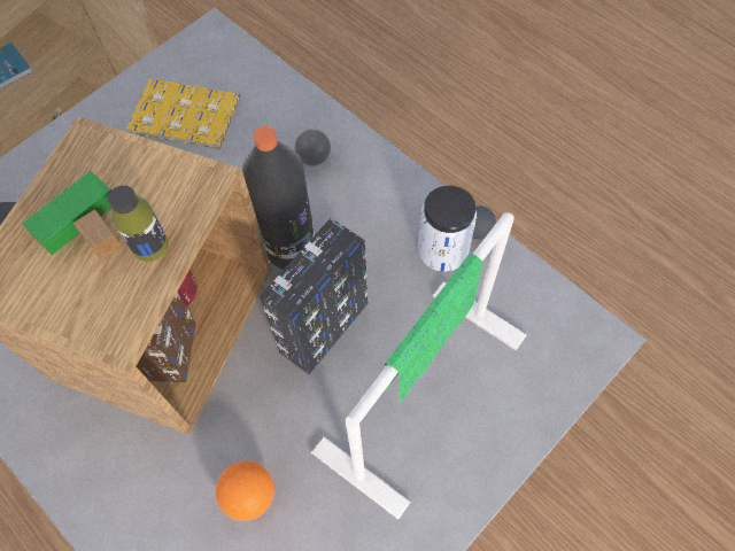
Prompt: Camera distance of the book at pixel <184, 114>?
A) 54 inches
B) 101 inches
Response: A)

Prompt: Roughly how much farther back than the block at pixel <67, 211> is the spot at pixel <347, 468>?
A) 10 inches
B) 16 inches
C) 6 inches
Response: C)

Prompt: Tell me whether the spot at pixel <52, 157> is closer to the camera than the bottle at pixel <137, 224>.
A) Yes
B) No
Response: B)

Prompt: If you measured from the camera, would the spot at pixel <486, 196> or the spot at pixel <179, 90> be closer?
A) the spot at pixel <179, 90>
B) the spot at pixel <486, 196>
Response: A)

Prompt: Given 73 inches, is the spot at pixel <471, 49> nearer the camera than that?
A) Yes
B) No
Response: B)

